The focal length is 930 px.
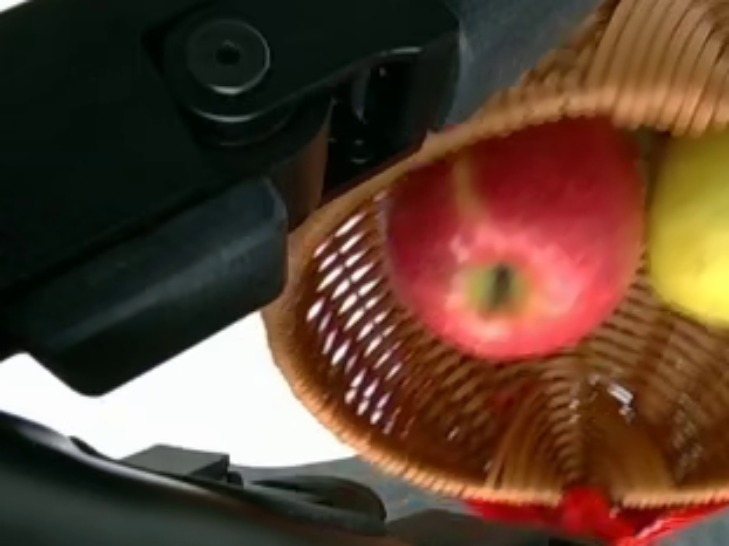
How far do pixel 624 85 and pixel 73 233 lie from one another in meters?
0.115

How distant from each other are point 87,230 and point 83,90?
1.2 centimetres

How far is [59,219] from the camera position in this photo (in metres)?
0.076

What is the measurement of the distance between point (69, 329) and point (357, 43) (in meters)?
0.035

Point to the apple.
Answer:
(512, 235)

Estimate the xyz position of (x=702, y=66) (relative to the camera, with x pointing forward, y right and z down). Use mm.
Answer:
(163, 60, -37)

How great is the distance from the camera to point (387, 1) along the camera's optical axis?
8.7 centimetres

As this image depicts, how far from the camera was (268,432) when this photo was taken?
457 millimetres

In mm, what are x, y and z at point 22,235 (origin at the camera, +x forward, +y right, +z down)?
(75, -27, -3)

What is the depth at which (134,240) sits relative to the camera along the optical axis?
7.9 cm

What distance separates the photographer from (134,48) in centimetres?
8.2

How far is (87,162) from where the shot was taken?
0.078m

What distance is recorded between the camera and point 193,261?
80 mm

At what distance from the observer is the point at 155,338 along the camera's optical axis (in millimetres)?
84
